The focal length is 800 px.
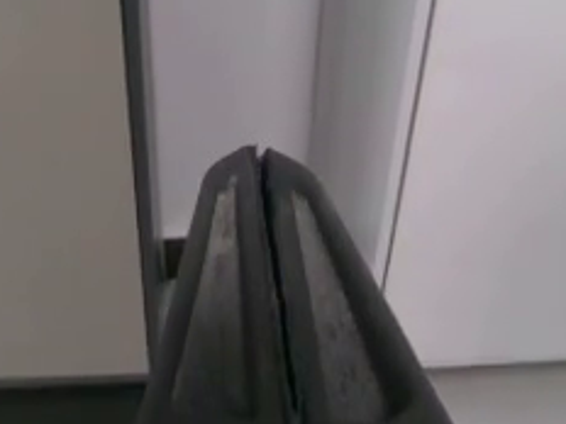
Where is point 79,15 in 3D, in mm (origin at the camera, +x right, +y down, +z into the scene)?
(-123, -119, 471)

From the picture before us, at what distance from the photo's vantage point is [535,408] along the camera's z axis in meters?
0.804

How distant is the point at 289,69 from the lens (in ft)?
2.659

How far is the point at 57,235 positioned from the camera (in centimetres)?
56.2

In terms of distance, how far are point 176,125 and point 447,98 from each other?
1.178ft

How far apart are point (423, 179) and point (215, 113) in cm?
30.4

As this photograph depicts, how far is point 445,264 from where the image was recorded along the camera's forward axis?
638 mm

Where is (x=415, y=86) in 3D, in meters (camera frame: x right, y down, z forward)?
(0.086, -0.084, 0.542)

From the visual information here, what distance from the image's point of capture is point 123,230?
1.876ft

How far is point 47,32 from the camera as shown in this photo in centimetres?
47.3

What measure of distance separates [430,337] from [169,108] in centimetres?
34.6

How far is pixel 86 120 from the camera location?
51.4cm

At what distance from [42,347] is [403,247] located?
295 mm

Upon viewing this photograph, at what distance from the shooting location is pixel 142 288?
0.611 metres

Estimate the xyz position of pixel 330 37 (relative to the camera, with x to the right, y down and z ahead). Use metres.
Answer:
(0.042, -0.160, 0.740)

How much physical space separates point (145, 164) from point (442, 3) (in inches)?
8.65

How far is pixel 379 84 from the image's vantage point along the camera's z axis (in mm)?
593

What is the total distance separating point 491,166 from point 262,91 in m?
0.305
